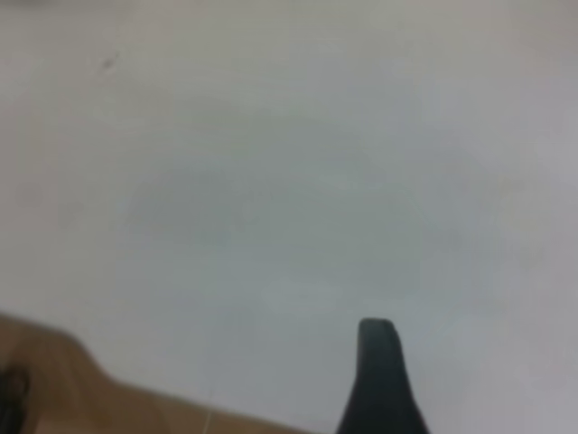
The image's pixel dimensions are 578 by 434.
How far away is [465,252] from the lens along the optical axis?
464mm

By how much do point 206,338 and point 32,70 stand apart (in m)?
0.307

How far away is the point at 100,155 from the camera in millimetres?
489

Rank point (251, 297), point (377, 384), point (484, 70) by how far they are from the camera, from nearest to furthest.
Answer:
1. point (377, 384)
2. point (251, 297)
3. point (484, 70)

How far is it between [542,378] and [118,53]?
46.9 centimetres

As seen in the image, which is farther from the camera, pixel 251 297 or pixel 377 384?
pixel 251 297

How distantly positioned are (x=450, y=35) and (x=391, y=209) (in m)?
0.210

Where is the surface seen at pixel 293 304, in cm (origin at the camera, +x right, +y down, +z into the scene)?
(0.7, 6.6, 43.9)

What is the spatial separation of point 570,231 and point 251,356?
29.1 cm

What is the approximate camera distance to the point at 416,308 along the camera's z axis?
1.449 feet

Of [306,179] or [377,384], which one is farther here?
[306,179]

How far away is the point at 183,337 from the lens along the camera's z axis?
1.391 feet

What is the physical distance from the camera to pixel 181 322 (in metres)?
0.429

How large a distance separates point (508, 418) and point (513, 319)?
0.250 feet

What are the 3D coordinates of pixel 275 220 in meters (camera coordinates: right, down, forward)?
(-0.008, -0.001, 0.470)

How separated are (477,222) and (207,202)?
0.765 ft

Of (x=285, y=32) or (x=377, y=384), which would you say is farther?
(x=285, y=32)

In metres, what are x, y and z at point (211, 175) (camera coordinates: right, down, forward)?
(-0.064, -0.041, 0.485)

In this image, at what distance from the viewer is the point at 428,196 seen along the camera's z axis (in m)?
0.485

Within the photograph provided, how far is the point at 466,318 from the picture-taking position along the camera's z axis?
440mm

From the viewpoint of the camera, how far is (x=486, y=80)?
0.539 meters

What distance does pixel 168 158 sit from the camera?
49.0 centimetres

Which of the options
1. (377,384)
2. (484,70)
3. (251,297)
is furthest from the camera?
(484,70)
